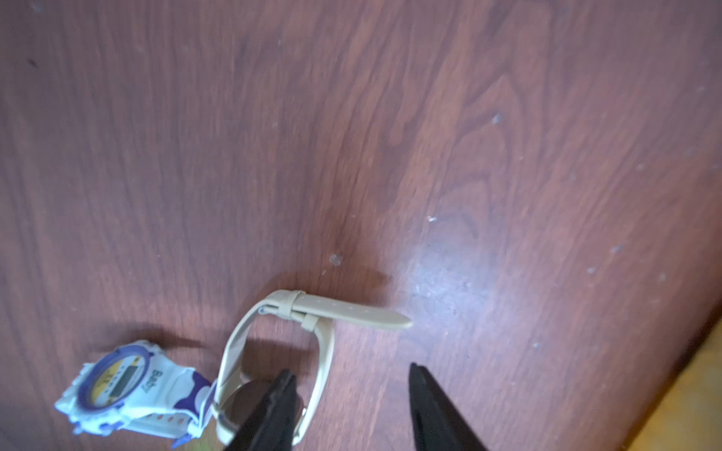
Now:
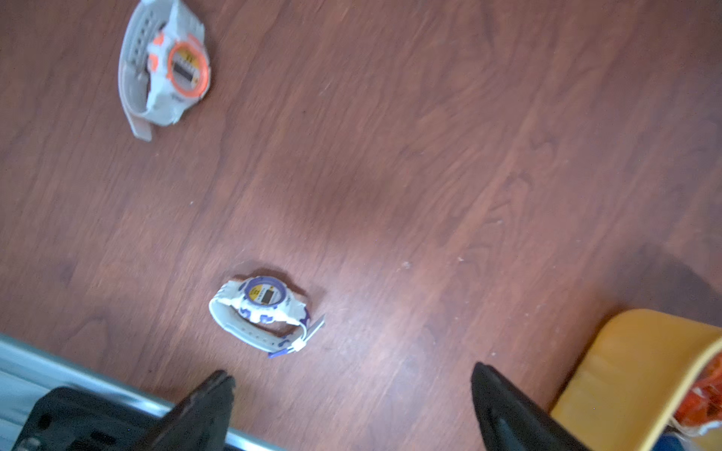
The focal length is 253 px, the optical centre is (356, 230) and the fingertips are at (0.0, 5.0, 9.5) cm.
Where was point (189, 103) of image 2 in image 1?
out of view
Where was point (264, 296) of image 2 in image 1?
[118, 383]
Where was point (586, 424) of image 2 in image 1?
out of view
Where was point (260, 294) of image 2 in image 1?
[112, 380]
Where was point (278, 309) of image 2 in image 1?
[126, 405]
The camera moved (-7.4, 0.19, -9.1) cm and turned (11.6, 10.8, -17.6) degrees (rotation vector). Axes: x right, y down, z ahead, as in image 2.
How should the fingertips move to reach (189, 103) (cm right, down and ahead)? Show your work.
Same point in image 1: out of view, so can't triangulate
Estimated depth ≈ 15.1 cm
Right of the camera ≈ -10.0 cm
Down from the camera ≈ -7.1 cm
Offset = (right, down, depth) - fingertips = (-10.0, -7.1, 15.1) - (0.0, 5.0, 9.5) = (-10.0, -12.1, 5.6) cm
Between the fingers? no
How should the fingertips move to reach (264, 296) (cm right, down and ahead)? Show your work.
Same point in image 1: (118, 383)
Lens distortion: small
Corrected for the turn = (118, 383) rotated by (-11.6, -10.8, 17.6) degrees = (-112, 391)
Disparity in x = -112 - 264 = -376 px
Pixels from centre = -112 - 356 = -468 px
Depth = (focal length · move right - pixels from centre · move ahead) / disparity = (253 · (-7.4) - (-468) · (-9.1)) / (-376) = (-1872.2 - 4258.8) / (-376) = -6131 / (-376) = 16.3 cm
Right of the camera ≈ -5.9 cm
Down from the camera ≈ 4.0 cm
Offset = (right, down, depth) - fingertips = (-5.9, 4.0, 16.3) - (0.0, 5.0, 9.5) = (-5.9, -1.0, 6.8) cm
Between the fingers? no
